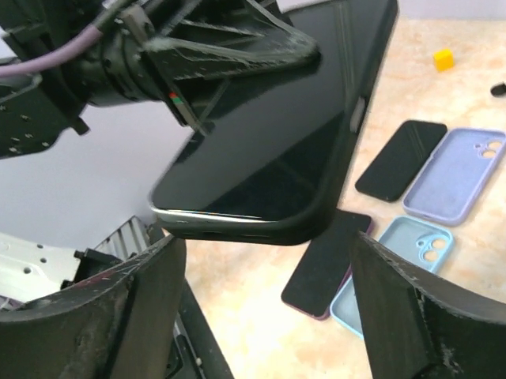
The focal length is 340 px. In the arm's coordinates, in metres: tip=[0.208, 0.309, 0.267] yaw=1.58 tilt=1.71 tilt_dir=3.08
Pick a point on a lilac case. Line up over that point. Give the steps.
Lilac case: at (453, 177)
Where the gripper would land: (268, 238)
Gap right in the image ≈ 0.136 m
Gap up in the image ≈ 0.236 m
Image right, in the arm's axes = (cos(yaw), sin(yaw)) = (cos(1.58), sin(1.58)) = (-0.009, 1.000)
Image up, in the arm's axes = (-sin(yaw), cos(yaw)) = (-1.000, -0.009)
Move = gap right · image right + gap up · image up = 0.136 · (-0.009, 1.000) + 0.236 · (-1.000, -0.009) = (-0.237, 0.134) m
New position = tip + move = (0.208, 0.309) + (-0.237, 0.134) = (-0.029, 0.443) m
Distance to move = √((-0.237)² + 0.134²) = 0.272 m
Already lined up (within 0.02 m)? 0.272 ≥ 0.02, so no
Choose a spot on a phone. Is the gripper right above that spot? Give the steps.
Phone: at (320, 274)
Where the gripper would land: (268, 238)
Gap right in the image ≈ -0.054 m, after correcting for the viewing angle (in raw pixels, the point is right of the landing spot)
Gap up in the image ≈ 0.152 m, after correcting for the viewing angle (in raw pixels, the point is below the landing spot)
Image right, in the arm's axes = (cos(yaw), sin(yaw)) = (cos(1.58), sin(1.58)) = (-0.009, 1.000)
Image up, in the arm's axes = (-sin(yaw), cos(yaw)) = (-1.000, -0.009)
Move = gap right · image right + gap up · image up = -0.054 · (-0.009, 1.000) + 0.152 · (-1.000, -0.009) = (-0.152, -0.055) m
New position = tip + move = (0.208, 0.309) + (-0.152, -0.055) = (0.056, 0.254) m
Distance to move = √((-0.152)² + (-0.055)²) = 0.162 m
Lined up (within 0.02 m)? 0.162 ≥ 0.02, so no
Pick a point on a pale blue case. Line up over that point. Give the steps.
Pale blue case: at (409, 237)
Where the gripper would land: (268, 238)
Gap right in the image ≈ 0.060 m
Gap up in the image ≈ 0.169 m
Image right, in the arm's axes = (cos(yaw), sin(yaw)) = (cos(1.58), sin(1.58)) = (-0.009, 1.000)
Image up, in the arm's axes = (-sin(yaw), cos(yaw)) = (-1.000, -0.009)
Move = gap right · image right + gap up · image up = 0.060 · (-0.009, 1.000) + 0.169 · (-1.000, -0.009) = (-0.170, 0.058) m
New position = tip + move = (0.208, 0.309) + (-0.170, 0.058) = (0.038, 0.367) m
Distance to move = √((-0.170)² + 0.058²) = 0.180 m
Already lined up (within 0.02 m)? 0.180 ≥ 0.02, so no
